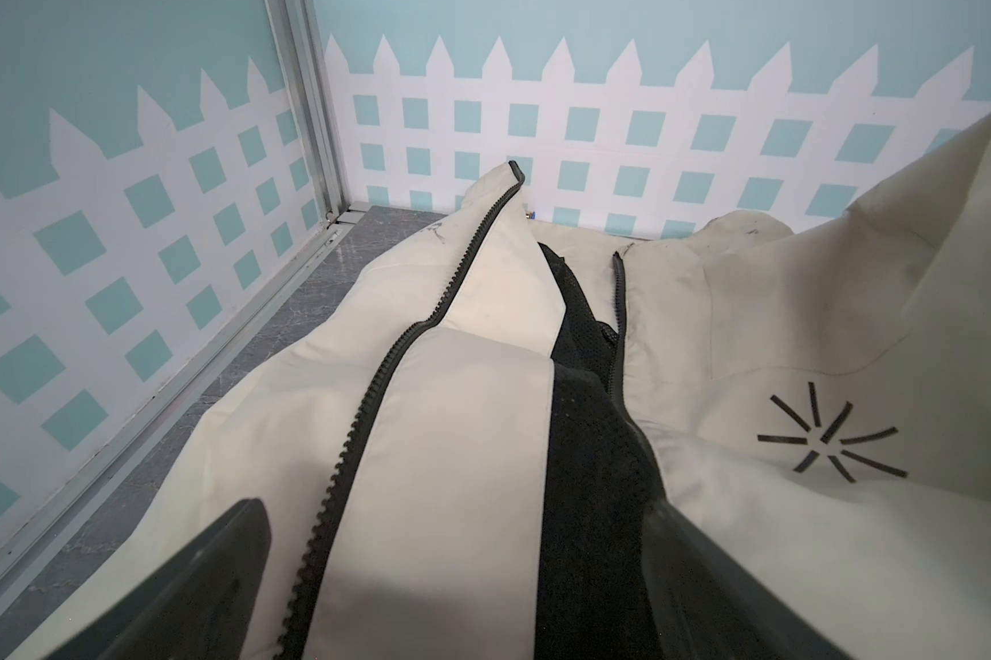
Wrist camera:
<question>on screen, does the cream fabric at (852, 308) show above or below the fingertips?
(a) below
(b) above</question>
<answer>b</answer>
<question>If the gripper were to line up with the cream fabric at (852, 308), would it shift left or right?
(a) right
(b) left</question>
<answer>a</answer>
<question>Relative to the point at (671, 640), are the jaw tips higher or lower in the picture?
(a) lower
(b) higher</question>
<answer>b</answer>
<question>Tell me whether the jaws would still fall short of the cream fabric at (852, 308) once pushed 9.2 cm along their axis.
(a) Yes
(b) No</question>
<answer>a</answer>
